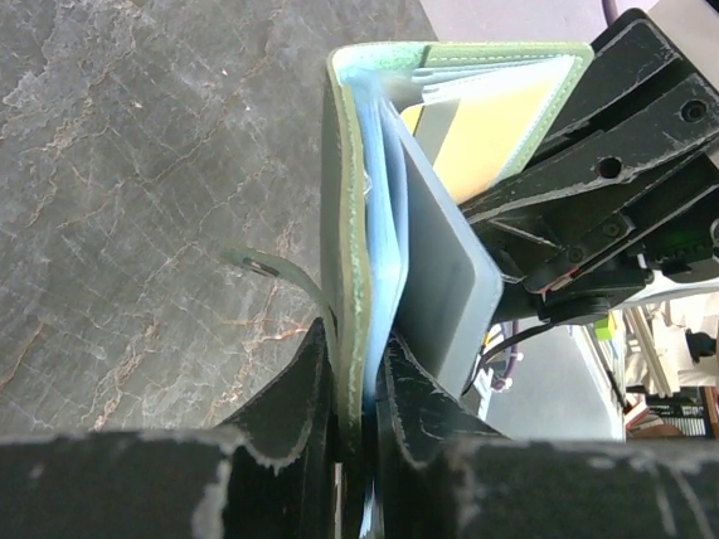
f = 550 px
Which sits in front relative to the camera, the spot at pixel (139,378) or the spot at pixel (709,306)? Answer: The spot at pixel (139,378).
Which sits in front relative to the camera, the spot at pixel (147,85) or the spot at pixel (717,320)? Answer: The spot at pixel (147,85).
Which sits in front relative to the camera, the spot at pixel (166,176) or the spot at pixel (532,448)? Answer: The spot at pixel (532,448).
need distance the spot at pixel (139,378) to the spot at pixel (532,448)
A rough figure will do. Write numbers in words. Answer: Nine inches.
